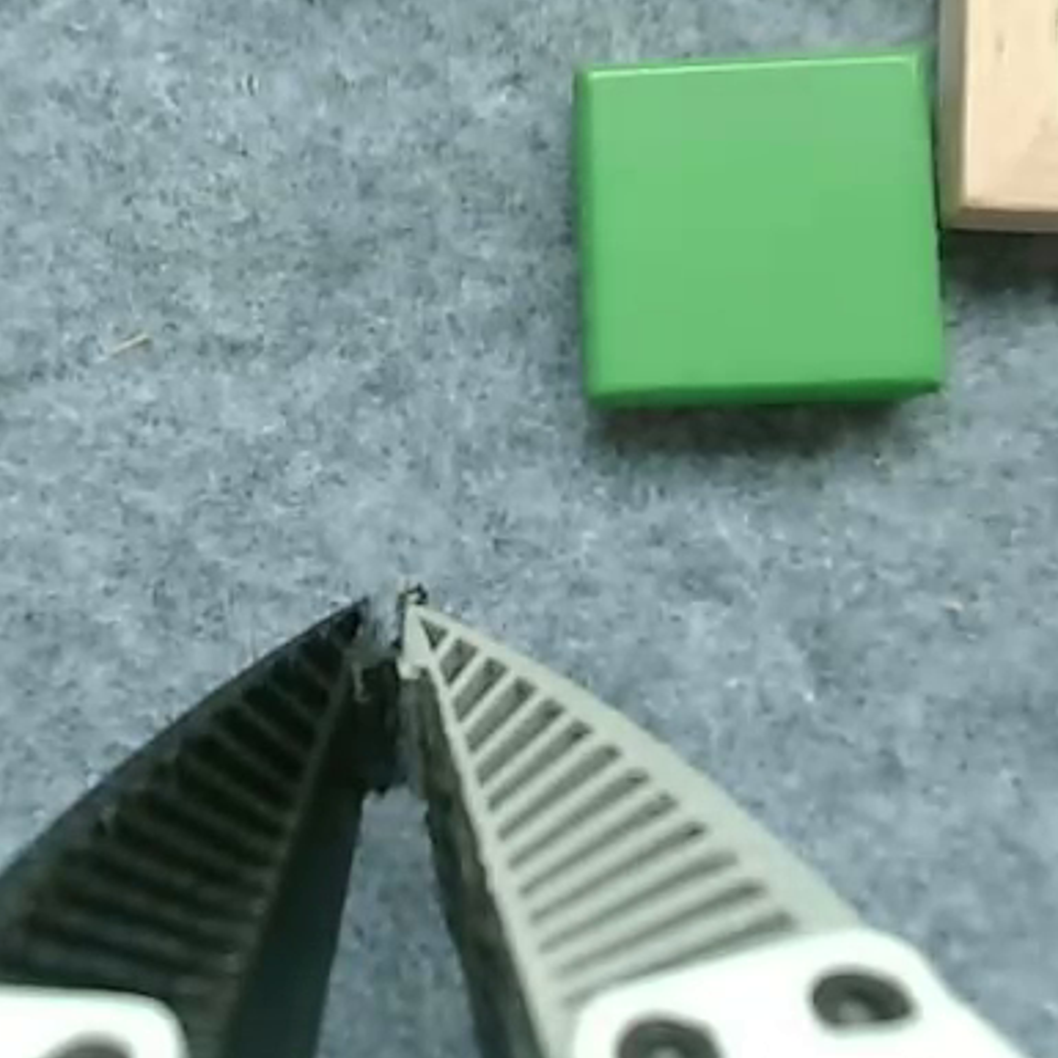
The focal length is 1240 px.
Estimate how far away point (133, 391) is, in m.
0.138
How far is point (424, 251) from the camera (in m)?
0.137
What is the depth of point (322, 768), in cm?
10.6
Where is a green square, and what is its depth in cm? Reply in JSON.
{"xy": [762, 232], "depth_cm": 12.4}
